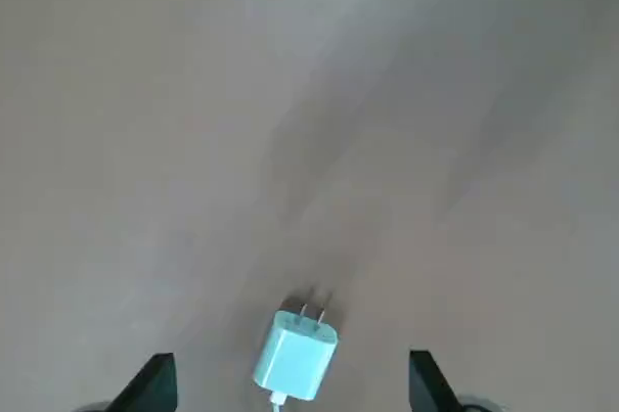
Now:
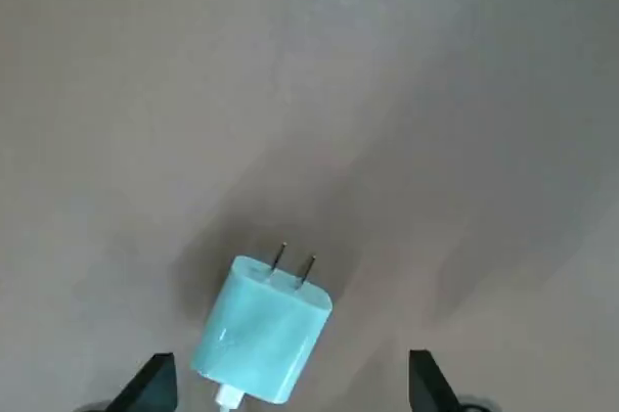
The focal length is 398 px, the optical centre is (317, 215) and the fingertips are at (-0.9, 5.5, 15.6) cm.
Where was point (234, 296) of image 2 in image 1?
[277, 340]
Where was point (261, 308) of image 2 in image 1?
[294, 346]
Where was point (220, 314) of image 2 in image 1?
[269, 350]
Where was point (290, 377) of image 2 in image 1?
[315, 384]
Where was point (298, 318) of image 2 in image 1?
[316, 350]
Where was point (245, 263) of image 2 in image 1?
[282, 316]
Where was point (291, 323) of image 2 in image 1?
[312, 353]
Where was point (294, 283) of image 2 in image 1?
[314, 326]
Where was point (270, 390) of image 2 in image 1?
[303, 392]
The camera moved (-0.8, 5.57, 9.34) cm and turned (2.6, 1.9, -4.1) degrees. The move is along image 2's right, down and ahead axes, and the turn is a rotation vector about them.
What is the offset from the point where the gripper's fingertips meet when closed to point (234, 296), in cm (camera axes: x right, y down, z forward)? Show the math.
Same point in image 1: (277, 340)
Lens distortion: small
Corrected for the turn = (277, 340) rotated by (-2.6, -1.9, 4.1) degrees = (253, 357)
Parallax in y = 357 - 296 = 61 px
Pixels from centre = 357 - 215 = 142 px
Depth = (focal length · move down - pixels from centre · move ahead) / parallax = (398 · 5.57 - 142 · 9.34) / 61 = (2216.86 - 1326.28) / 61 = 890.58 / 61 = 14.6 cm
Right of the camera = (x - centre x) · depth / focal length = (234 - 317) · 14.6 / 398 = -3.0 cm
Down from the camera = (y - centre y) · depth / focal length = (296 - 215) · 14.6 / 398 = 3.0 cm
From the fingertips = (right, down, depth) - fingertips = (-3.0, 3.0, 14.6) - (-0.9, 5.5, 15.6) = (-2.1, -2.5, -1.0) cm
Between the fingers? no
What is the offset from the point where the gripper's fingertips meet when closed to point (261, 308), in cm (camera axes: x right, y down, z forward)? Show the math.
Same point in image 1: (294, 346)
Lens distortion: small
Corrected for the turn = (294, 346) rotated by (-2.6, -1.9, 4.1) degrees = (270, 364)
Parallax in y = 364 - 308 = 56 px
Pixels from centre = 364 - 215 = 149 px
Depth = (focal length · move down - pixels from centre · move ahead) / parallax = (398 · 5.57 - 149 · 9.34) / 56 = (2216.86 - 1391.66) / 56 = 825.2 / 56 = 14.7 cm
Right of the camera = (x - centre x) · depth / focal length = (261 - 317) · 14.7 / 398 = -2.1 cm
Down from the camera = (y - centre y) · depth / focal length = (308 - 215) · 14.7 / 398 = 3.4 cm
From the fingertips = (right, down, depth) - fingertips = (-2.1, 3.4, 14.7) - (-0.9, 5.5, 15.6) = (-1.2, -2.1, -0.9) cm
Between the fingers? no
